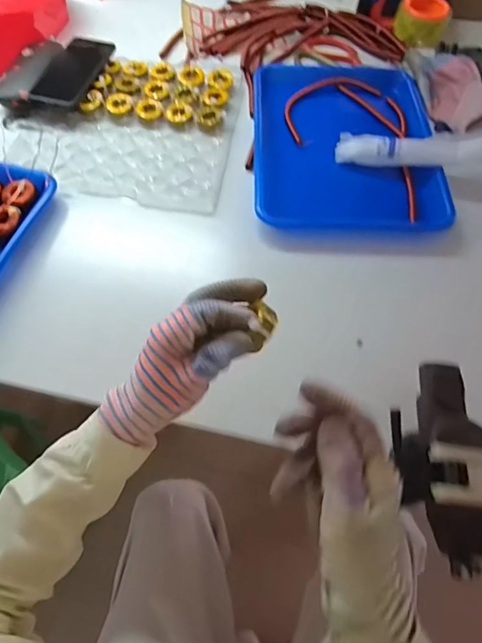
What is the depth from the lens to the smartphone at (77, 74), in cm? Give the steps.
Opposite edges: (29, 101), (114, 45)
True span parallel to the image plane ≈ 15.7 cm
Span in pixels = √((114 − 29)² + (101 − 45)²) = 102 px
Focal length ≈ 430 px
Depth = focal length × true span ÷ span in pixels = 430 × 15.7 ÷ 102 = 66.2 cm
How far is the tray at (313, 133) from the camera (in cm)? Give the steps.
Opposite edges: (253, 174), (445, 175)
True span parallel to the image plane ≈ 27.8 cm
Span in pixels = √((445 − 253)² + (175 − 174)²) = 192 px
Depth = focal length × true span ÷ span in pixels = 430 × 27.8 ÷ 192 = 62.3 cm
